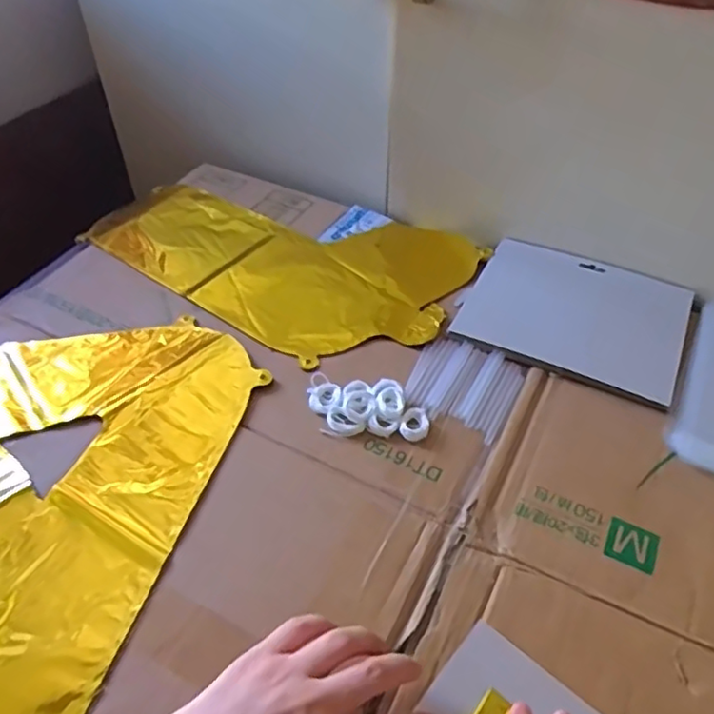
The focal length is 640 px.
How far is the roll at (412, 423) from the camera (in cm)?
50.2
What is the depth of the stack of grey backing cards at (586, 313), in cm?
58.6
